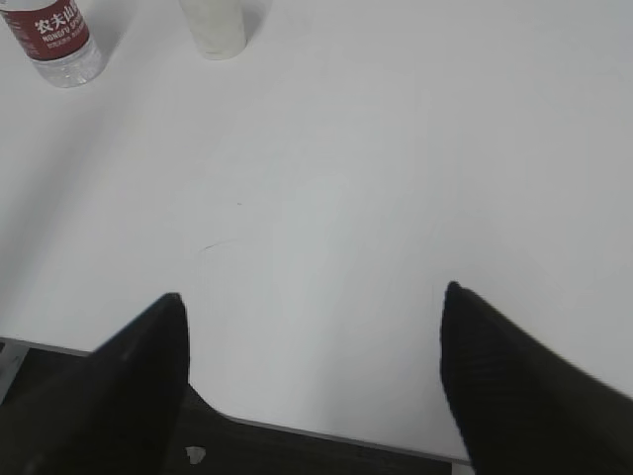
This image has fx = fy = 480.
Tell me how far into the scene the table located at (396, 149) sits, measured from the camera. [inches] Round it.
roughly 17 inches
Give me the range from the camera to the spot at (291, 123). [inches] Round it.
roughly 18 inches
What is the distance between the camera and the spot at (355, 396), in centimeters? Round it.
roughly 32 centimeters
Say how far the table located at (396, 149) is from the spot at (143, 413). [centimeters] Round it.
roughly 37 centimeters
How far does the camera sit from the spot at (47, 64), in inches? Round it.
roughly 19 inches
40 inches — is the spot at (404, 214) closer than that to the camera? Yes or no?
yes
